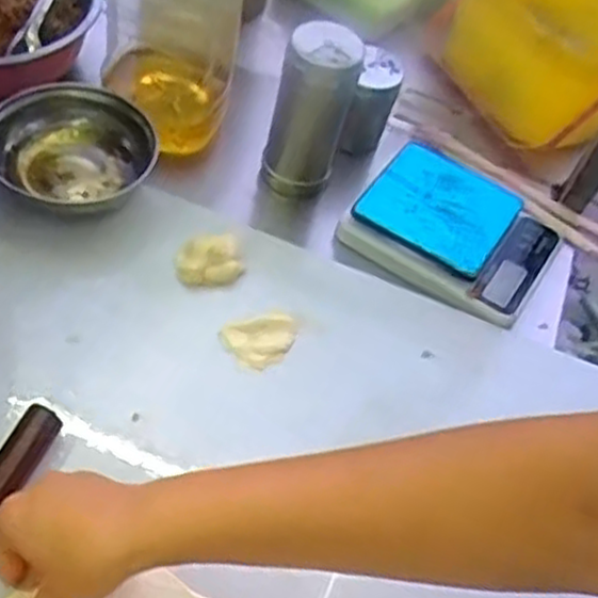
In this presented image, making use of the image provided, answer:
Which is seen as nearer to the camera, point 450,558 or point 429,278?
point 450,558

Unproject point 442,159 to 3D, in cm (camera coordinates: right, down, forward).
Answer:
(13.5, -13.1, 77.2)

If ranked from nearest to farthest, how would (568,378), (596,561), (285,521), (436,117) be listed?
(596,561) → (285,521) → (568,378) → (436,117)

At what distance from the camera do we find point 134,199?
2.260ft

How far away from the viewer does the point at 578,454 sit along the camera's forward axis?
0.350 metres

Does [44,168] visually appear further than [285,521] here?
Yes

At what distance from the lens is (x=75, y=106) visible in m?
0.690

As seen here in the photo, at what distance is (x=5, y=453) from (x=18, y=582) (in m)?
0.085

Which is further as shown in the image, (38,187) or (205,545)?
(38,187)

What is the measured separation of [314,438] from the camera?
0.694 m

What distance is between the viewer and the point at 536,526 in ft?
1.205

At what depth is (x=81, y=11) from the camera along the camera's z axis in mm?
795

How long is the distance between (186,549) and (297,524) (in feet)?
0.197

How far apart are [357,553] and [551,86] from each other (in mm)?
589

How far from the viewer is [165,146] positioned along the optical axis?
760 millimetres

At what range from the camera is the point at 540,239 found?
74.6 centimetres

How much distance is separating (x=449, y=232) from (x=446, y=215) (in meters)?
0.022

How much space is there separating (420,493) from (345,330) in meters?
0.290

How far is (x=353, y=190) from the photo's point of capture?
81.8cm

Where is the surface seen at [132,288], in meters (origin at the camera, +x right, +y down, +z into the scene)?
(-0.143, -0.009, 0.693)

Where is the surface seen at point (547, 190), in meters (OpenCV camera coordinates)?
(0.243, -0.107, 0.815)

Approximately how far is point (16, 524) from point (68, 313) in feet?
0.937

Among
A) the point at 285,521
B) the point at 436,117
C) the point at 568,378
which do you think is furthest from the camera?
the point at 436,117
